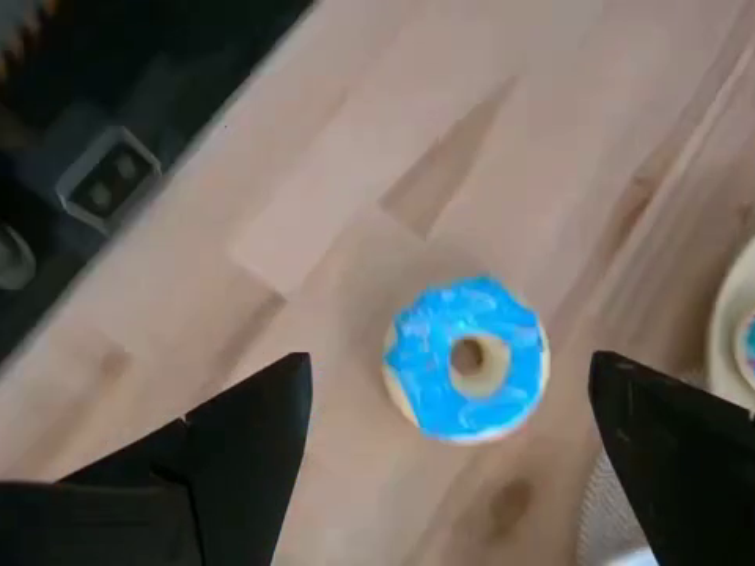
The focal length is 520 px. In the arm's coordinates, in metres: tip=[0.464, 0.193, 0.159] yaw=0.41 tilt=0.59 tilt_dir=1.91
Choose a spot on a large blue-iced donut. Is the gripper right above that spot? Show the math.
Large blue-iced donut: at (466, 359)
Where the gripper would land: (420, 390)
Error right in the image ≈ 0.024 m
Error up in the image ≈ 0.016 m
Image right, in the arm's axes = (cos(yaw), sin(yaw)) = (cos(0.41), sin(0.41)) = (0.917, 0.399)
Image up, in the arm's axes = (-sin(yaw), cos(yaw)) = (-0.399, 0.917)
Move = error right × image right + error up × image up = 0.024 × (0.917, 0.399) + 0.016 × (-0.399, 0.917) = (0.016, 0.024) m
Target = tip + move = (0.464, 0.193) + (0.016, 0.024) = (0.480, 0.217) m
Length of the move = √(0.016² + 0.024²) = 0.029 m
Lined up (within 0.02 m)? 0.029 ≥ 0.02, so no
